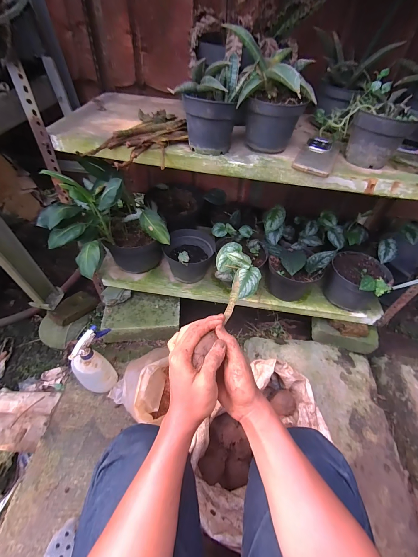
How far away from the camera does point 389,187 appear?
51.9cm

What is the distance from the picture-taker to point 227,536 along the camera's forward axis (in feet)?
1.57

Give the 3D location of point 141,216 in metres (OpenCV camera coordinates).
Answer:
(-0.196, -0.179, 0.736)

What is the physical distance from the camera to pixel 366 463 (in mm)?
699

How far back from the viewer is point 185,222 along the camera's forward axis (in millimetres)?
983

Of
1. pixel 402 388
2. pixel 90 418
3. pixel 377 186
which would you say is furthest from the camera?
pixel 402 388

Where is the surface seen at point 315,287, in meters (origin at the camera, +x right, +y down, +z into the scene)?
(0.381, 0.032, 0.906)

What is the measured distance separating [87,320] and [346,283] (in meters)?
0.91

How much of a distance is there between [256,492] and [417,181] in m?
0.63

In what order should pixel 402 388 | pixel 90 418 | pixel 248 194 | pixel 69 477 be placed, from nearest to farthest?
pixel 69 477 < pixel 90 418 < pixel 402 388 < pixel 248 194

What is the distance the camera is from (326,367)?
0.86 metres

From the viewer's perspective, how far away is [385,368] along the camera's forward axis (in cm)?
94.9

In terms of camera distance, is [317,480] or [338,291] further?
[338,291]

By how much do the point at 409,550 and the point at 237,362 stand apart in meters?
0.73

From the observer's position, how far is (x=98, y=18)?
676 mm

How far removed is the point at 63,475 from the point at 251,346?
2.107ft

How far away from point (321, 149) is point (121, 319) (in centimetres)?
76.4

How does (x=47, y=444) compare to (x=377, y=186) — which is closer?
(x=377, y=186)

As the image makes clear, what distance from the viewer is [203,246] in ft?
2.94

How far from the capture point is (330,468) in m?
0.37

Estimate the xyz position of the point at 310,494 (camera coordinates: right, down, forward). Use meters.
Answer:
(0.118, 0.252, 0.295)

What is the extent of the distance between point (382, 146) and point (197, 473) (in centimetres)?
80.7

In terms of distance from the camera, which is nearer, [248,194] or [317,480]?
[317,480]
